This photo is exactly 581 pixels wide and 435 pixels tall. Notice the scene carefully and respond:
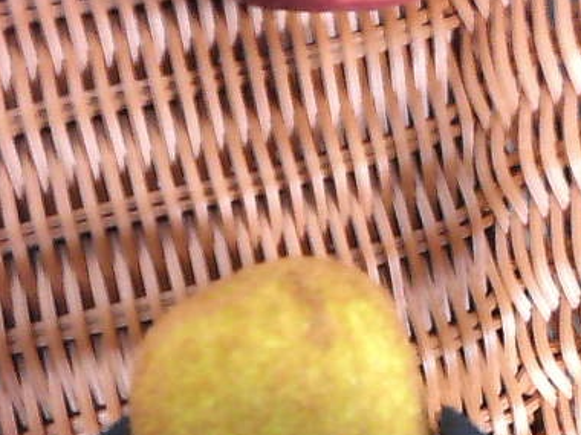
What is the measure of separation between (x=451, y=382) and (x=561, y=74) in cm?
7.1

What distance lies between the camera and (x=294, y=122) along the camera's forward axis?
0.508 feet

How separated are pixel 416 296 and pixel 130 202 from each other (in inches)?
2.65

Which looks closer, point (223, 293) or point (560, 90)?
point (223, 293)

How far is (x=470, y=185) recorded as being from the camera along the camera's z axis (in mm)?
160

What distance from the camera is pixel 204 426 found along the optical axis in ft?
0.322

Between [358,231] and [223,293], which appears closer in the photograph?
[223,293]

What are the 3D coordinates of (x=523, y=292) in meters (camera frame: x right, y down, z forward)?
(0.053, 0.017, 0.157)

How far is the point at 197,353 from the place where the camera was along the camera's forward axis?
102mm

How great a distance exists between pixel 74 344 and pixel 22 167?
39mm

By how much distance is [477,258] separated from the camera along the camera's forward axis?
160 millimetres

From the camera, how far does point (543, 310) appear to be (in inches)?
6.03

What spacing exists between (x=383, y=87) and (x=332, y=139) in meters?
0.016

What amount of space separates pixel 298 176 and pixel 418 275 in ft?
0.117

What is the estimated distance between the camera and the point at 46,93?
14.7 cm

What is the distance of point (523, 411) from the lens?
0.160 meters

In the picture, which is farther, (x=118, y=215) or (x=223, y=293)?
(x=118, y=215)

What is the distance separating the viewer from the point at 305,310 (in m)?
0.105

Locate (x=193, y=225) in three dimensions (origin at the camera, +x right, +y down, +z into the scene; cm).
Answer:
(-2.1, 0.2, 15.1)

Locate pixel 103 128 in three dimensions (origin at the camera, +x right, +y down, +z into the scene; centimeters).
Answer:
(-4.0, -1.9, 14.9)

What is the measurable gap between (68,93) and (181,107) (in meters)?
0.023
